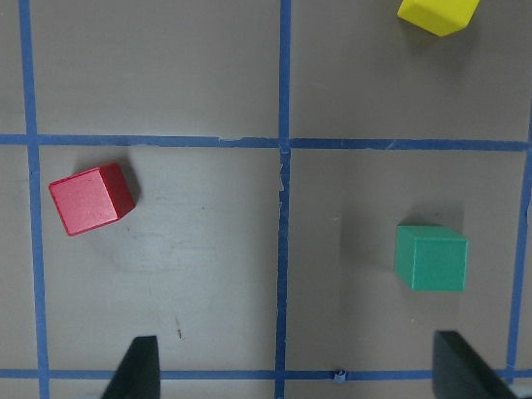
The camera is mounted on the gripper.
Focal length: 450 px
measured depth of the red block seen at (93, 199): 38 centimeters.
the green block seen at (431, 253) measured width: 6 centimeters.
depth to the green block seen at (431, 253): 40 centimeters.
